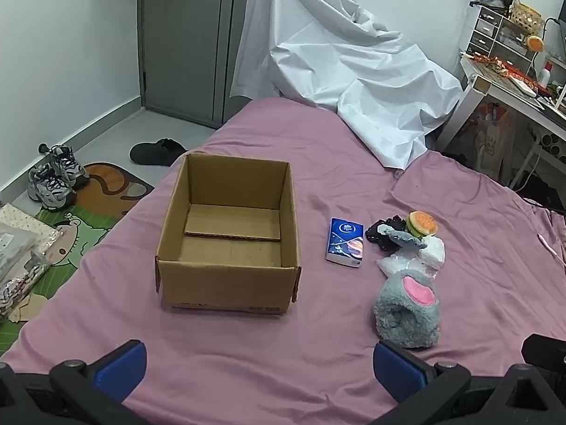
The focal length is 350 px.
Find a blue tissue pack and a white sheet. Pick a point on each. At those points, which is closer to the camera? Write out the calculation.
Blue tissue pack: at (345, 242), depth ≈ 48.3 cm
White sheet: at (339, 73), depth ≈ 82.1 cm
Comparison: 48.3 < 82.1
Closer: blue tissue pack
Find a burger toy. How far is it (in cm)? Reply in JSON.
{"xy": [421, 224], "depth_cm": 51.7}
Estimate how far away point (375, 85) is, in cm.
79.0
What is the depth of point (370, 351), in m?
0.383
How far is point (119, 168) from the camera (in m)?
1.271
